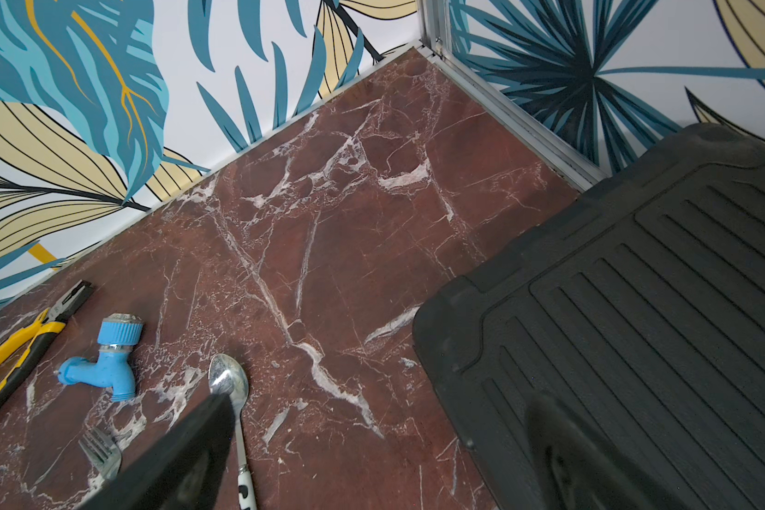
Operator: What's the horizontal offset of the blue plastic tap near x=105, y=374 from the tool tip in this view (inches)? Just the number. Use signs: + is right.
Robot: -12
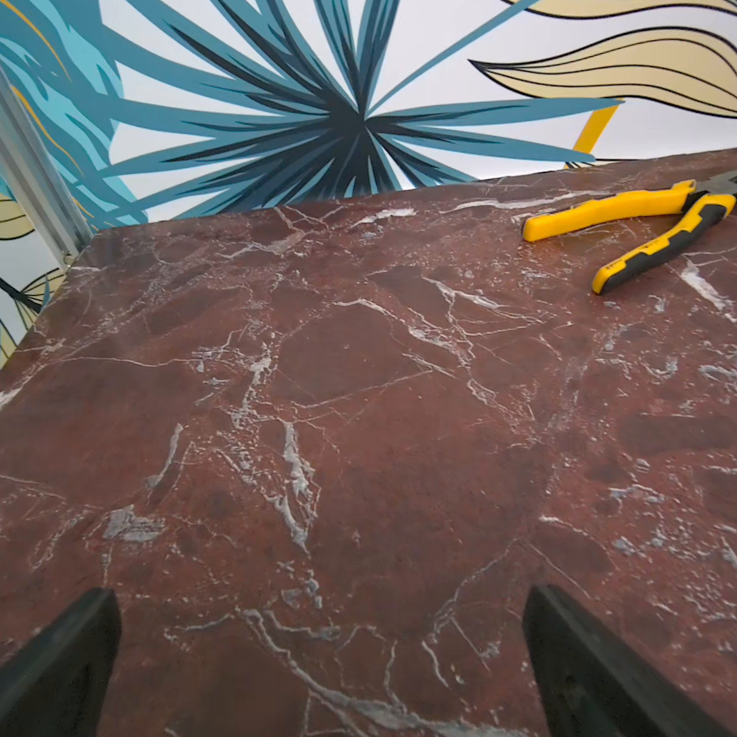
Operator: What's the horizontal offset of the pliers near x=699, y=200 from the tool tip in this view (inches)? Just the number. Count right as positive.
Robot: +10
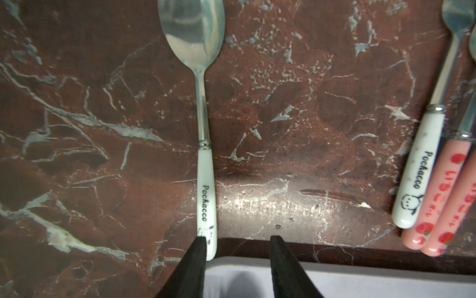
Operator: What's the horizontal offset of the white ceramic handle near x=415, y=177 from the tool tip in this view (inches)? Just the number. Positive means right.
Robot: +5
